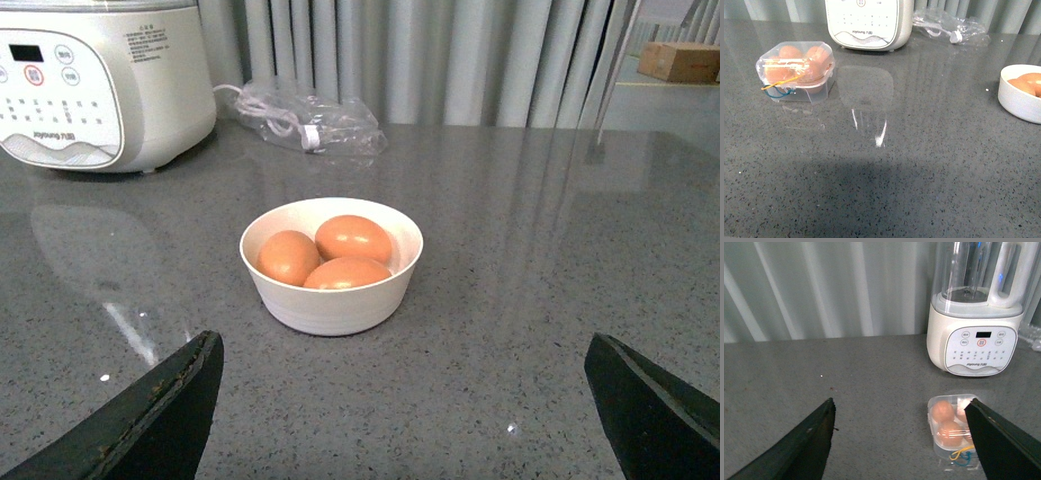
How far off are the gripper fingertips from the box @ column 950, row 427?
Answer:
Approx. 25.7 cm
